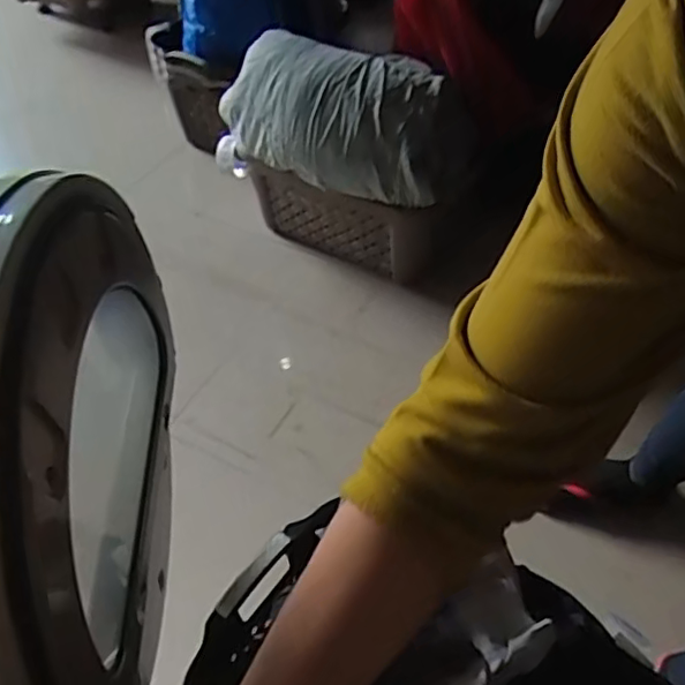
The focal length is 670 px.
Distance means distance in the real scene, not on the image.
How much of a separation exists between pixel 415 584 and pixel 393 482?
0.052 meters

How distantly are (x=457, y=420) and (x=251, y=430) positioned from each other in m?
1.074

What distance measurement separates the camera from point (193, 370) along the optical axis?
1.473m

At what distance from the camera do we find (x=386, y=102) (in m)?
1.321

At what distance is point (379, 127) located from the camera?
1.286m

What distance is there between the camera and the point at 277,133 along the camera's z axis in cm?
140.4

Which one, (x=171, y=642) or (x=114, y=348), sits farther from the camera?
(x=171, y=642)

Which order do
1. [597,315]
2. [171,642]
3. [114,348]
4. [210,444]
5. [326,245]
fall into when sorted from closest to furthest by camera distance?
[597,315], [114,348], [171,642], [210,444], [326,245]

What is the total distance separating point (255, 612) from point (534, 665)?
1.166ft

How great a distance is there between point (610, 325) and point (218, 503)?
1058 millimetres

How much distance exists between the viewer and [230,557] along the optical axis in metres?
1.222

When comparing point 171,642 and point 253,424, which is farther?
point 253,424

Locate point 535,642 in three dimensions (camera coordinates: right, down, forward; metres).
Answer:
(0.206, 0.320, 0.713)

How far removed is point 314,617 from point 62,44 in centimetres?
273.8

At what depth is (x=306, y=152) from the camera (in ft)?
4.564

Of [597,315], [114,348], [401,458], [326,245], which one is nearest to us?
[597,315]

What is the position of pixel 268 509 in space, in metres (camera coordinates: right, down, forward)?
(-0.141, 0.316, 1.267)

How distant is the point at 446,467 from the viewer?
0.322 metres

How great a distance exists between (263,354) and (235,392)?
13.0 cm

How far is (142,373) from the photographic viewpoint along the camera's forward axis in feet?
2.635

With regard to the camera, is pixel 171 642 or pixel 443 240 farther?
pixel 443 240

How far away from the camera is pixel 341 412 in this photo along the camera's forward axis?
139.3 centimetres

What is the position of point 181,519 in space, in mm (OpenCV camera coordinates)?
(-287, 316, 1194)
